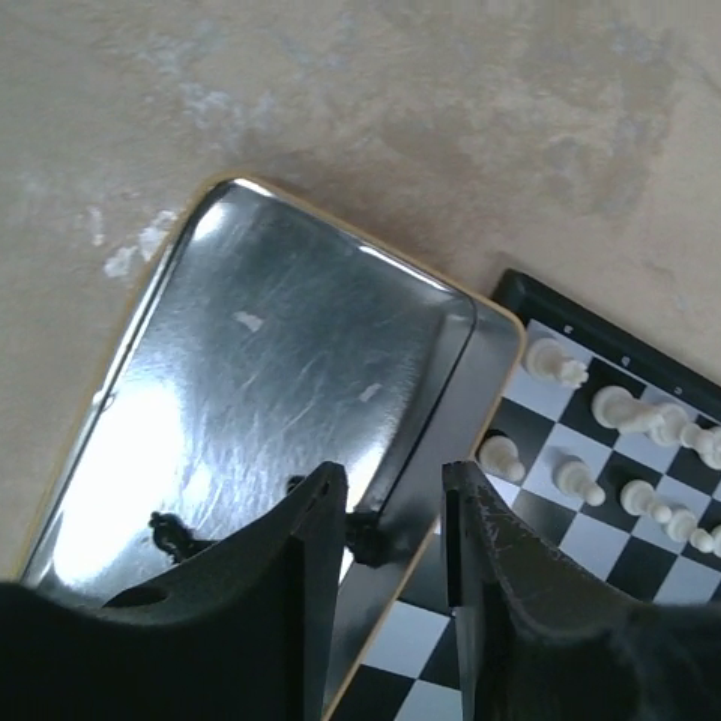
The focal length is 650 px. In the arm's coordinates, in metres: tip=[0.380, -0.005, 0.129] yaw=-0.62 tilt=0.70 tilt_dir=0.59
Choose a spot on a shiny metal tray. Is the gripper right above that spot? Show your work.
Shiny metal tray: at (308, 353)
Where the gripper would land: (335, 380)
Error right in the image: about -0.010 m
Error up in the image: about 0.011 m
Image right, in the arm's axes = (cos(yaw), sin(yaw)) = (cos(-0.62), sin(-0.62)) = (0.814, -0.581)
Image up, in the arm's axes = (-sin(yaw), cos(yaw)) = (0.581, 0.814)
Move = error right * image right + error up * image up = -0.010 * (0.814, -0.581) + 0.011 * (0.581, 0.814) = (-0.002, 0.015) m
Target = tip + move = (0.380, -0.005) + (-0.002, 0.015) = (0.378, 0.010) m
Length of the move = sqrt((-0.002)^2 + 0.015^2) = 0.015 m
Lined up (within 0.02 m)? 0.015 < 0.02, so yes
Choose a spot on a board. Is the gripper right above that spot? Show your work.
Board: at (619, 544)
Where the gripper would land: (335, 380)
Error right in the image: about 0.126 m
Error up in the image: about -0.081 m
Image right, in the arm's axes = (cos(yaw), sin(yaw)) = (cos(-0.62), sin(-0.62)) = (0.814, -0.581)
Image up, in the arm's axes = (-sin(yaw), cos(yaw)) = (0.581, 0.814)
Move = error right * image right + error up * image up = 0.126 * (0.814, -0.581) + (-0.081) * (0.581, 0.814) = (0.056, -0.139) m
Target = tip + move = (0.380, -0.005) + (0.056, -0.139) = (0.436, -0.144) m
Length of the move = sqrt(0.056^2 + (-0.139)^2) = 0.150 m
Lined up (within 0.02 m)? 0.150 >= 0.02, so no
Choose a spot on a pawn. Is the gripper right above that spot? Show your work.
Pawn: at (552, 367)
Where the gripper would land: (335, 380)
Error right in the image: about 0.082 m
Error up in the image: about 0.004 m
Image right, in the arm's axes = (cos(yaw), sin(yaw)) = (cos(-0.62), sin(-0.62)) = (0.814, -0.581)
Image up, in the arm's axes = (-sin(yaw), cos(yaw)) = (0.581, 0.814)
Move = error right * image right + error up * image up = 0.082 * (0.814, -0.581) + 0.004 * (0.581, 0.814) = (0.069, -0.044) m
Target = tip + move = (0.380, -0.005) + (0.069, -0.044) = (0.449, -0.049) m
Length of the move = sqrt(0.069^2 + (-0.044)^2) = 0.082 m
Lined up (within 0.02 m)? 0.082 >= 0.02, so no
